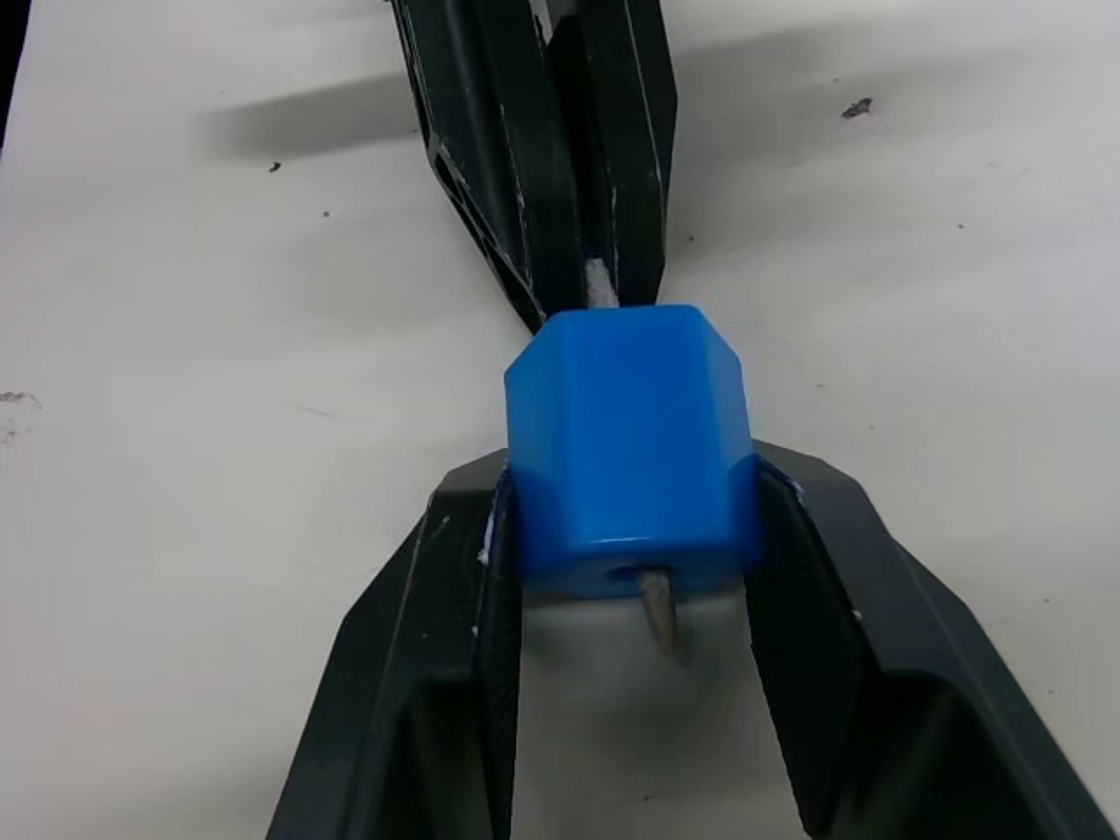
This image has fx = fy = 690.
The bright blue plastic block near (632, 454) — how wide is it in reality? 2.9 centimetres.
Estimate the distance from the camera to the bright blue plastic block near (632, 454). 7.5 centimetres.
